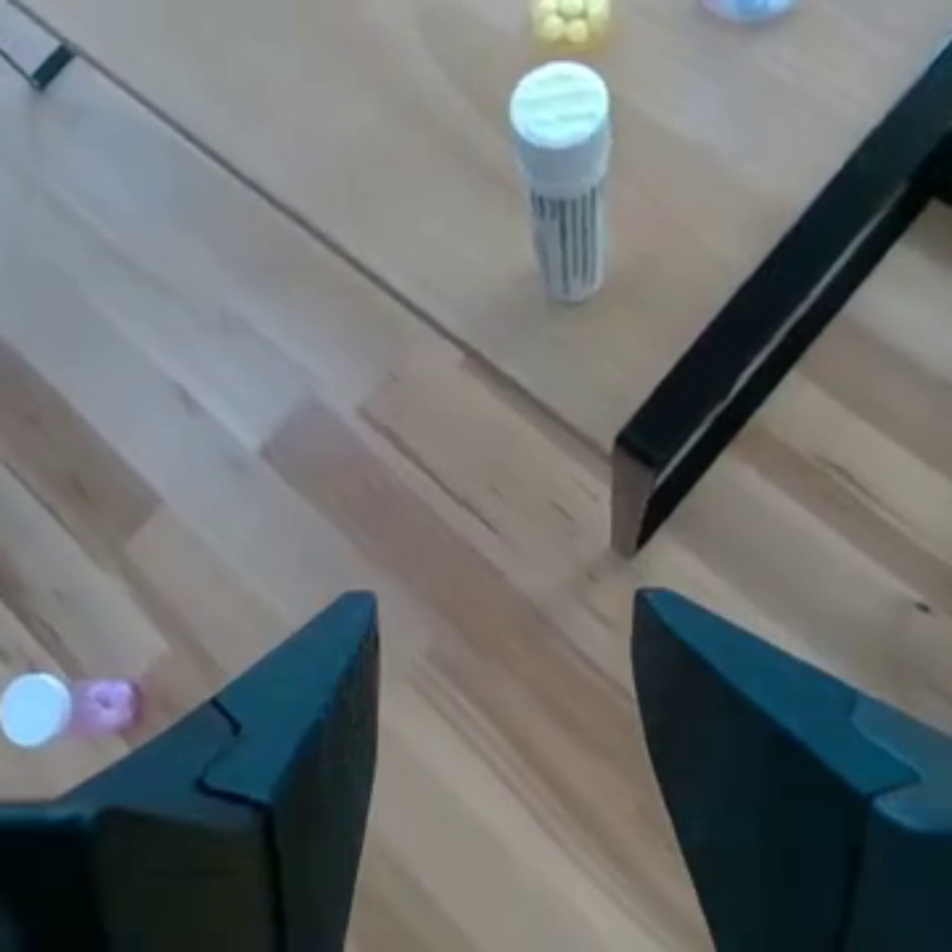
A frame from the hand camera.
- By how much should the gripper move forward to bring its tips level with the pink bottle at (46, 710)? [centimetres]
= 17.4
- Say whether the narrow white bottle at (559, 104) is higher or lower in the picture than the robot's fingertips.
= Higher.
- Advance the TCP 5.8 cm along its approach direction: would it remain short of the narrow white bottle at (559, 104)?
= Yep.
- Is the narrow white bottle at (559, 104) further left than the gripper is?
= Nope.
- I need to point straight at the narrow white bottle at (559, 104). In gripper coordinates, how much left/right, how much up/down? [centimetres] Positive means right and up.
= (1.2, 6.5)
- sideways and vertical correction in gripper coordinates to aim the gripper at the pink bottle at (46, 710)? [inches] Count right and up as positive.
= (-6.3, -5.5)
